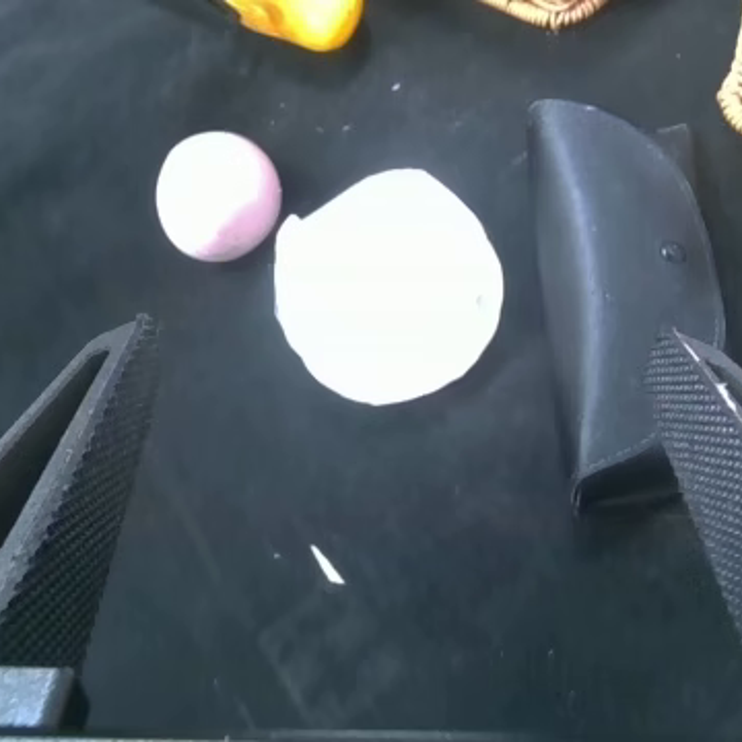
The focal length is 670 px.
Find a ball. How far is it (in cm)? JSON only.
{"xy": [217, 186], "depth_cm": 34.3}
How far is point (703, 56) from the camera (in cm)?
31.9
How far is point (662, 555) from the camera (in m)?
0.246
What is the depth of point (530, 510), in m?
0.269
